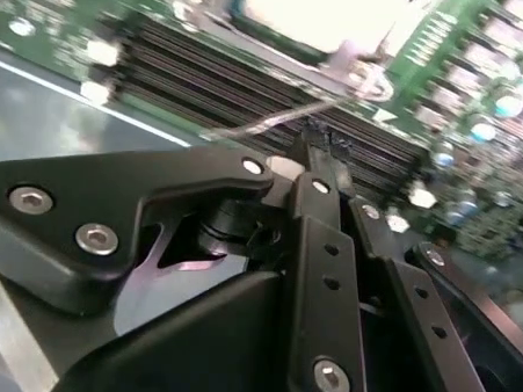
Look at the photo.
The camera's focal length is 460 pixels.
Out of the spot at (73, 163) and the spot at (423, 253), which one is the farther away? Format: JSON

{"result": "spot at (423, 253)"}

Out of the spot at (439, 83) and the spot at (482, 342), which one is the farther away? Format: JSON

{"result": "spot at (439, 83)"}

Out of the spot at (442, 277) and the spot at (452, 61), which one is the farther away? Format: JSON

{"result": "spot at (452, 61)"}

dist the spot at (452, 61) to the spot at (482, 342) (millimeters)? Format: JSON

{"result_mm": 115}

So how far away from us is the spot at (90, 67) in this picture (millimeters)? Format: JSON

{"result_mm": 185}

Between the spot at (442, 277) and the spot at (439, 83), how far is it (millimeters)? Format: JSON

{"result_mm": 98}

